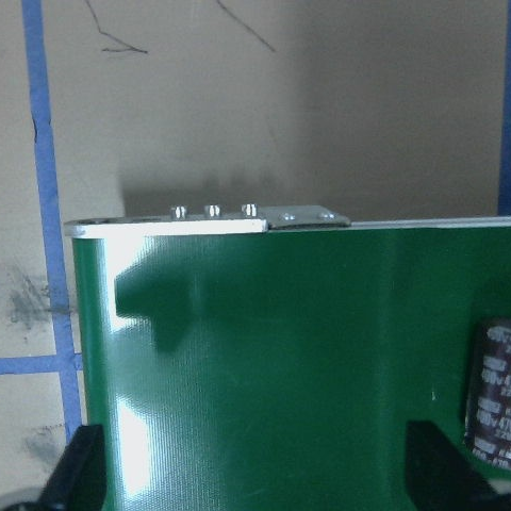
Input: does the tool need to go right to center on the capacitor
Yes or no?
Output: Yes
